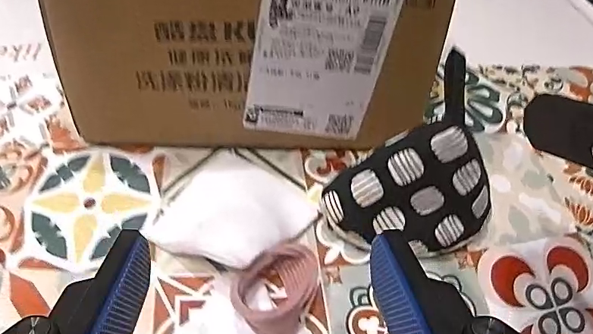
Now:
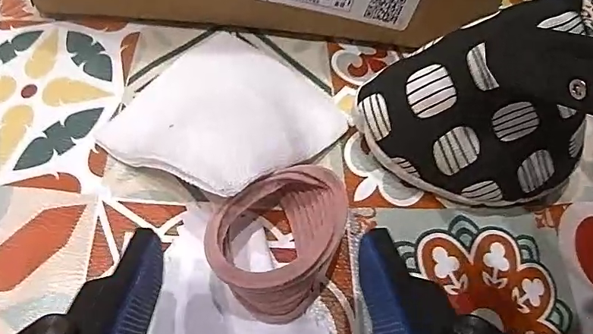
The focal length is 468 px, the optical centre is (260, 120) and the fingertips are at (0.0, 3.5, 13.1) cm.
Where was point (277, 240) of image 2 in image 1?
[274, 292]
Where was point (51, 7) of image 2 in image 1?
[95, 138]
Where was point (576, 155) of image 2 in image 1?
[482, 215]
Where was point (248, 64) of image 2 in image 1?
[246, 177]
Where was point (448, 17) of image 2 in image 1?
[385, 126]
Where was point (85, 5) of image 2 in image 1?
[123, 136]
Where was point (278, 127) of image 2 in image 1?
[270, 220]
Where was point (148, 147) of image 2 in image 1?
[184, 239]
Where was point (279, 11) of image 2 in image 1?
[264, 134]
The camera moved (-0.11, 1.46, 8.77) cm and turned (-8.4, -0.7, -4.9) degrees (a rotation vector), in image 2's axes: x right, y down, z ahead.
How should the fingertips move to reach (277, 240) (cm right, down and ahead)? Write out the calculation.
In image 1: (274, 292)
Lens distortion: too large to triangulate
Depth ≈ 15.4 cm
Right of the camera ≈ 0.6 cm
Down from the camera ≈ 4.1 cm
Offset = (right, down, depth) - fingertips = (0.6, 4.1, 15.4) - (0.0, 3.5, 13.1) = (0.6, 0.6, 2.3) cm
Between the fingers? no
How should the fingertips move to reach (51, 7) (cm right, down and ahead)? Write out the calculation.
In image 1: (95, 138)
Lens distortion: too large to triangulate
Depth ≈ 21.4 cm
Right of the camera ≈ -10.5 cm
Down from the camera ≈ -5.6 cm
Offset = (right, down, depth) - fingertips = (-10.5, -5.6, 21.4) - (0.0, 3.5, 13.1) = (-10.5, -9.1, 8.3) cm
Between the fingers? no
